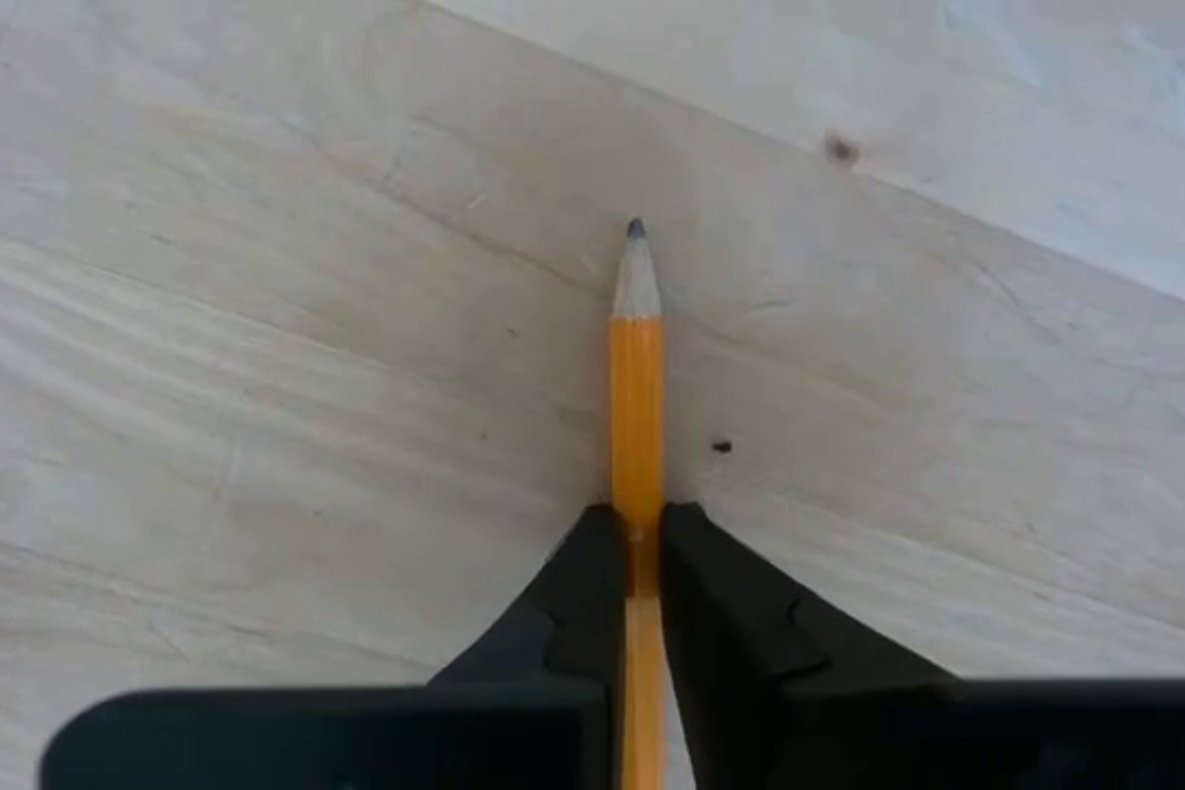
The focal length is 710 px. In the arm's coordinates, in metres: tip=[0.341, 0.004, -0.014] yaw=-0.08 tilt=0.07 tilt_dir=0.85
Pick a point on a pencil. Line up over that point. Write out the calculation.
Pencil: pixel (635, 328)
Going straight down, the gripper lands at: (631, 526)
Offset right in the picture ≈ -0.002 m
Offset up in the picture ≈ 0.033 m
Picture right, in the arm's axes = (cos(yaw), sin(yaw)) = (cos(-0.08), sin(-0.08)) = (0.997, -0.080)
Picture up, in the arm's axes = (-sin(yaw), cos(yaw)) = (0.080, 0.997)
Move = offset right · picture right + offset up · picture up = -0.002 · (0.997, -0.080) + 0.033 · (0.080, 0.997) = (0.001, 0.033) m
Target = tip + move = (0.341, 0.004) + (0.001, 0.033) = (0.342, 0.037) m
Length of the move = √(0.001² + 0.033²) = 0.033 m
Already lined up (within 0.02 m)? 0.033 ≥ 0.02, so no
